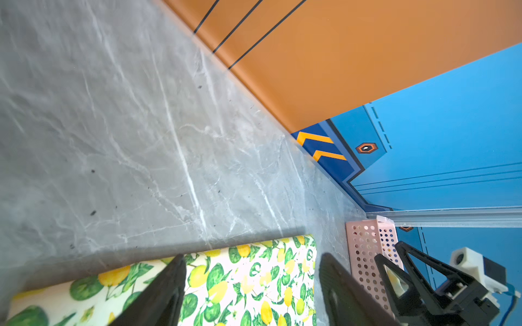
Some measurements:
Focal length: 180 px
### distance camera the lemon-print skirt @ (x=249, y=284)
A: 0.23m B: 0.13m
A: 0.23m

### Vertical offset of the lemon-print skirt @ (x=249, y=284) w.r.t. gripper axis, gripper frame.
A: 0.15m down B: 0.15m up
A: 0.15m down

